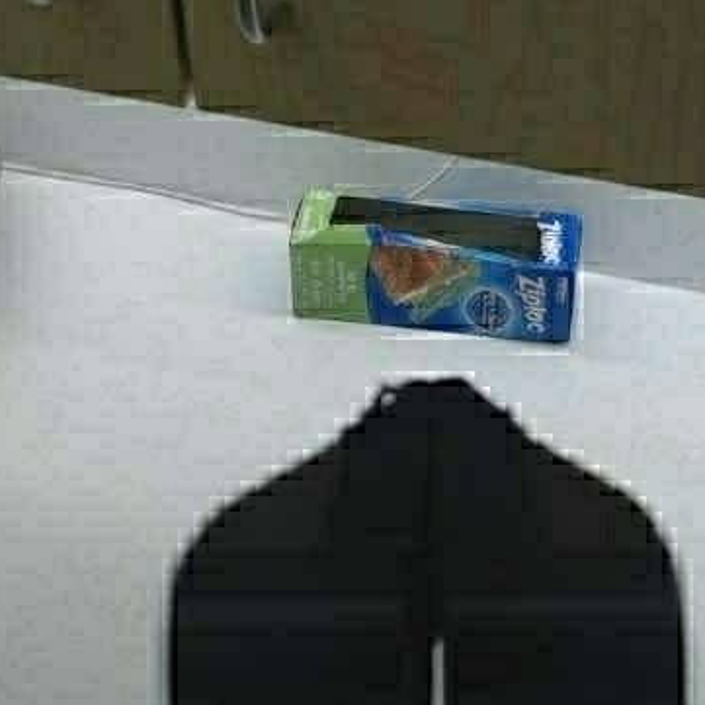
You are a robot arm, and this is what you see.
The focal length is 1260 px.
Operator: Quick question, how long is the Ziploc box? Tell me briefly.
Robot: Maybe 16.7 centimetres.
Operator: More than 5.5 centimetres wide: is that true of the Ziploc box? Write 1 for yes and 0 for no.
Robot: 1
